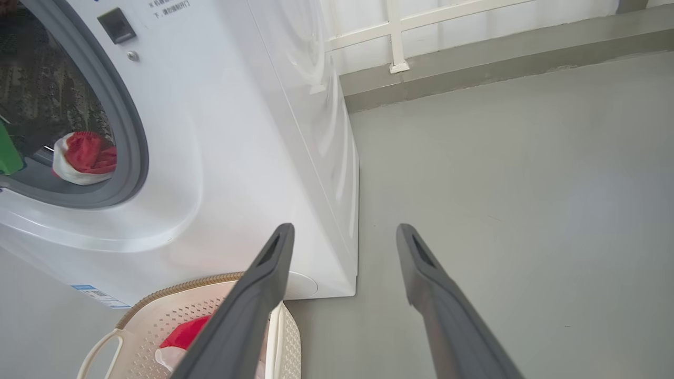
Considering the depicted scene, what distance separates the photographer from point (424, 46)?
1.091 metres

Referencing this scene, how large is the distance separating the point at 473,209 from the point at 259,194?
47.7 cm

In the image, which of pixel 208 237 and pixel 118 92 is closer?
pixel 118 92

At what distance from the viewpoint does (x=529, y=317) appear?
398 millimetres

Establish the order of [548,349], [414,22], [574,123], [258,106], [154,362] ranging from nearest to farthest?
1. [258,106]
2. [548,349]
3. [154,362]
4. [574,123]
5. [414,22]

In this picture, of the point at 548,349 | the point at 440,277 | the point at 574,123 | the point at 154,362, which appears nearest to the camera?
the point at 440,277

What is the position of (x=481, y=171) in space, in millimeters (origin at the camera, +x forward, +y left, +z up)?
(642, -365, 102)

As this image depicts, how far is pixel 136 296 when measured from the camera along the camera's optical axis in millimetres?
543

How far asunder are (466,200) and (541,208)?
0.469ft

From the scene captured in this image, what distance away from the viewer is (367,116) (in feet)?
3.318

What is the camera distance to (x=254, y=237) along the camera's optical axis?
0.361 meters

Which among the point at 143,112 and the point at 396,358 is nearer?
the point at 143,112

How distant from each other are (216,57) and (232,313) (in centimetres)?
20.6

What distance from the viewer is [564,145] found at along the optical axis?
24.59 inches

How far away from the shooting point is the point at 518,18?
0.991 metres

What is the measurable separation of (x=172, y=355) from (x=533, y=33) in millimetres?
1499

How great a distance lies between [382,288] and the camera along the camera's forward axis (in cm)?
50.0

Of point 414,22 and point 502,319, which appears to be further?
point 414,22

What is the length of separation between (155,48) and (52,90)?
0.564 metres

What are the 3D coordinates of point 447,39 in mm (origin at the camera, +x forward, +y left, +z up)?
(1067, -472, 732)

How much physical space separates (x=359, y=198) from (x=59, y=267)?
2.122ft

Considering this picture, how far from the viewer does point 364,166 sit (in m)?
0.789

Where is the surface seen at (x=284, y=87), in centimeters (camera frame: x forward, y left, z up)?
(26.5, 5.3, 12.9)
